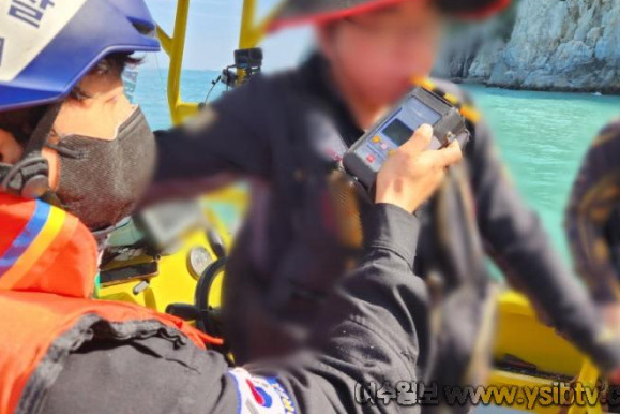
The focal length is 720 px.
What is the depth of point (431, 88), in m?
0.82
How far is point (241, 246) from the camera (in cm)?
93.0
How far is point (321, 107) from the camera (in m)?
0.87
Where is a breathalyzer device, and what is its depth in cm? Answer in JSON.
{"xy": [403, 131], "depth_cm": 80.2}
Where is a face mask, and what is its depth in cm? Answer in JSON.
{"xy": [105, 173], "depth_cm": 87.4}
